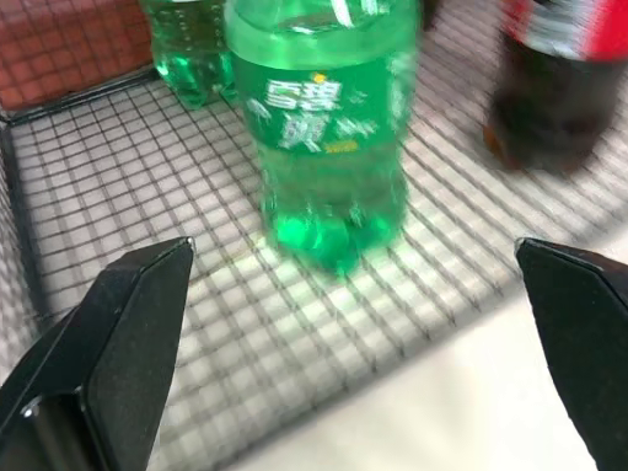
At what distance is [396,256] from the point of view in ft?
0.726

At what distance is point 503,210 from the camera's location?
23.1cm

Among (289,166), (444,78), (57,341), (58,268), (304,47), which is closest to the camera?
(57,341)

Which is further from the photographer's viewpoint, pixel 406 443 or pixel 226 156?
pixel 226 156

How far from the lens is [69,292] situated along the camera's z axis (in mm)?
227

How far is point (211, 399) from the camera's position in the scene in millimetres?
188

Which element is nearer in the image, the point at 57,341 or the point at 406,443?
the point at 57,341

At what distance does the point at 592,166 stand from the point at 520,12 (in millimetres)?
90

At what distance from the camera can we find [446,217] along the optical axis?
0.764ft

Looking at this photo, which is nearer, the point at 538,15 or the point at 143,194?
the point at 538,15

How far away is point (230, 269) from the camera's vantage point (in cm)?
22.7

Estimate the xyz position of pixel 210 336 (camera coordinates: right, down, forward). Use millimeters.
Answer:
(-44, 43, 206)

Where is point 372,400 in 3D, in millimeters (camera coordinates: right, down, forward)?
(22, 61, 181)

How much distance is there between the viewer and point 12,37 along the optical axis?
303mm

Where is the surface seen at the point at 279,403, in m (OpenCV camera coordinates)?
(-0.013, 0.064, 0.184)

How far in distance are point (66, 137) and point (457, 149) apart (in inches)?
9.50

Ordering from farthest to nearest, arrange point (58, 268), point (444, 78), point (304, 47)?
1. point (444, 78)
2. point (58, 268)
3. point (304, 47)

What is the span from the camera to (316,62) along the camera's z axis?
0.148m

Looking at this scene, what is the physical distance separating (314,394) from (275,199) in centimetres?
8.6

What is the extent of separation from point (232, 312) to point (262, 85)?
100mm

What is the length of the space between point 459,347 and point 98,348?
0.509 feet

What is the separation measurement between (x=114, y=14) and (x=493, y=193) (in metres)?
0.262

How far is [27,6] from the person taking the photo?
29.8 cm
